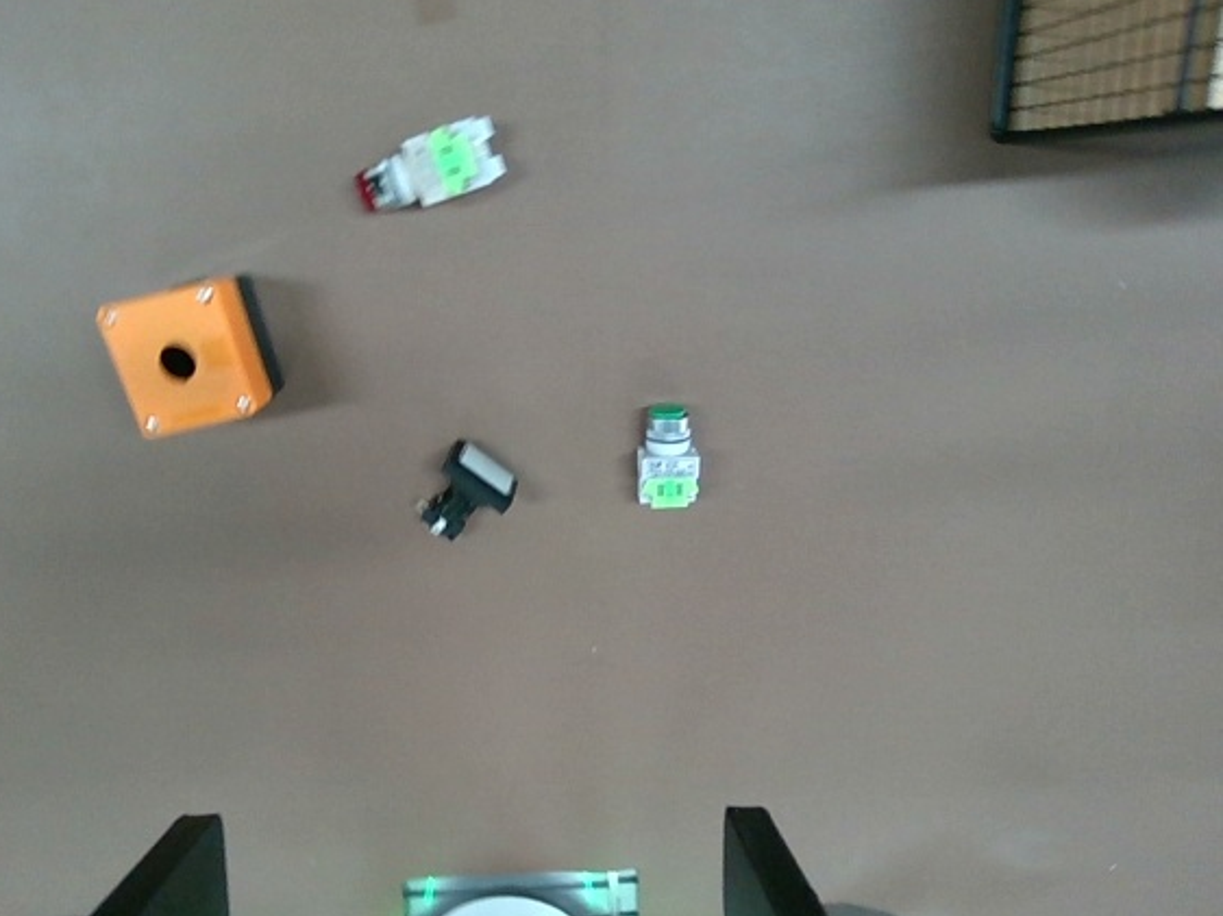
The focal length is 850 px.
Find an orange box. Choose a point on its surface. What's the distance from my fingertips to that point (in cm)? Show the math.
Where the fingertips would meet: at (480, 826), depth ≈ 16.4 cm
Orange box: at (190, 347), depth ≈ 48.1 cm
Ahead = object depth - fingertip depth = 48.1 - 16.4 = 31.7 cm
Right of the fingertips ≈ -18.6 cm
Down from the fingertips ≈ -15.4 cm
Total distance = √(ahead² + right² + down²) = √(31.7² + (-18.6)² + (-15.4)²) = 39.8 cm
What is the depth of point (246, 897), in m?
0.71
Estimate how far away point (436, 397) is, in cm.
55.4
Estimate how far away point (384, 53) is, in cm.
48.1
